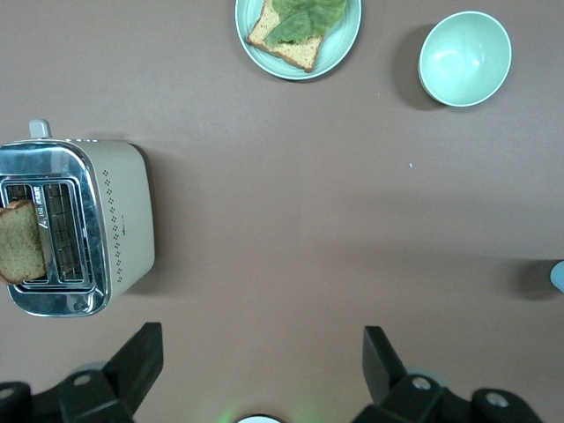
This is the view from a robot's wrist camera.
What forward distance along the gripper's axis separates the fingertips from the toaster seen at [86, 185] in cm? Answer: 29.5 cm
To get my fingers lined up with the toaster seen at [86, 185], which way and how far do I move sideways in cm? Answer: Left: 25.4 cm
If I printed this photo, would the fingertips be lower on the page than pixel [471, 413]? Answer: No
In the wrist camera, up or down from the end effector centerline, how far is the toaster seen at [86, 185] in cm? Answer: Up: 7.6 cm
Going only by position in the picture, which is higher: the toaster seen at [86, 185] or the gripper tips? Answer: The toaster seen at [86, 185]
